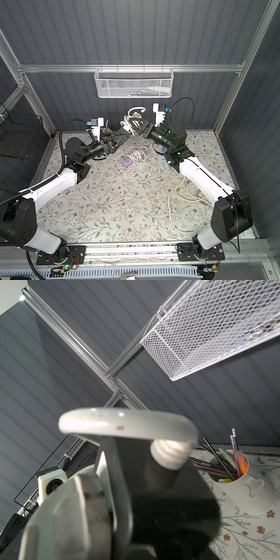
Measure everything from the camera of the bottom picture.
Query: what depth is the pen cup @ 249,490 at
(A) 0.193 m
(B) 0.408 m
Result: B
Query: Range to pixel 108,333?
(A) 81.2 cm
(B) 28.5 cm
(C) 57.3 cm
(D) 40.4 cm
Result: C
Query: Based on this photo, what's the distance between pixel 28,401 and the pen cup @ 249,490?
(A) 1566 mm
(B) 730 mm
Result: B
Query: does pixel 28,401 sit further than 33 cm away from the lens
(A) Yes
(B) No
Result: A
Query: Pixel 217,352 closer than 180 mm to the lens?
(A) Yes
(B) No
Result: B
